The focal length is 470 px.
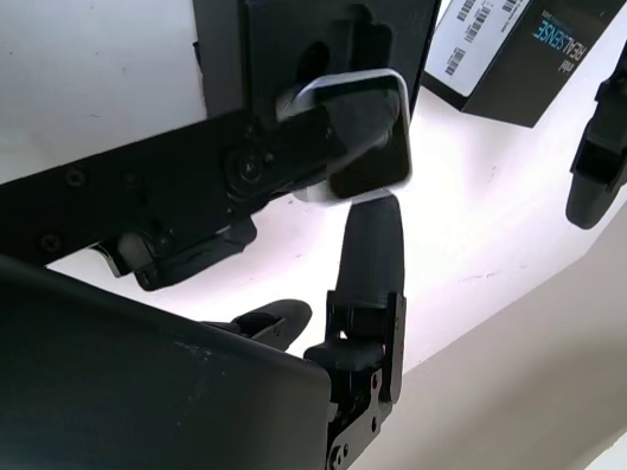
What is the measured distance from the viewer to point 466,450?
1.03 metres

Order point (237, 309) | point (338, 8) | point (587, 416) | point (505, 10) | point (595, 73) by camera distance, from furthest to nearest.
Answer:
1. point (587, 416)
2. point (595, 73)
3. point (237, 309)
4. point (505, 10)
5. point (338, 8)

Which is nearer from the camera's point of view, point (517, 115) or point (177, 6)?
point (177, 6)

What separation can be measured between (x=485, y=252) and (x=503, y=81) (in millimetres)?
350

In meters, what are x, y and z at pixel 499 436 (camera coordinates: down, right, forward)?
(0.458, 0.422, 1.051)

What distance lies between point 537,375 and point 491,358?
0.374 feet

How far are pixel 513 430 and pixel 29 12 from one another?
1185 millimetres

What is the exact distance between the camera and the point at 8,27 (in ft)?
0.46

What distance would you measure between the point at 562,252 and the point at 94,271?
806 mm

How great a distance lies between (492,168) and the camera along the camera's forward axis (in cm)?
41.3

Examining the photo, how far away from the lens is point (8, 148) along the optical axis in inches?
6.37

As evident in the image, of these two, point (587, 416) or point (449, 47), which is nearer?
point (449, 47)

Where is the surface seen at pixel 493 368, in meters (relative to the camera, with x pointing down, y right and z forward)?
(0.326, 0.437, 1.132)

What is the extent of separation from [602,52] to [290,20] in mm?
348

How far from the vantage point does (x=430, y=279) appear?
51.7 centimetres

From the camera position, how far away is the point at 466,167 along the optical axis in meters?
0.38

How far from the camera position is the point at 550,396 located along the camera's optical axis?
1.10 meters

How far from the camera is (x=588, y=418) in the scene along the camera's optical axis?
1.07 meters

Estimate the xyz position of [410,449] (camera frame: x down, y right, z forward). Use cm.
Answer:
(48.1, 21.7, 103.1)

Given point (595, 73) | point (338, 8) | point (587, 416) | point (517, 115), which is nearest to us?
point (338, 8)

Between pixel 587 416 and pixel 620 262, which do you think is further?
pixel 620 262

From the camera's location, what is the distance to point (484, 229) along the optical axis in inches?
19.86

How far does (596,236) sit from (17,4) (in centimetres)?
98.9
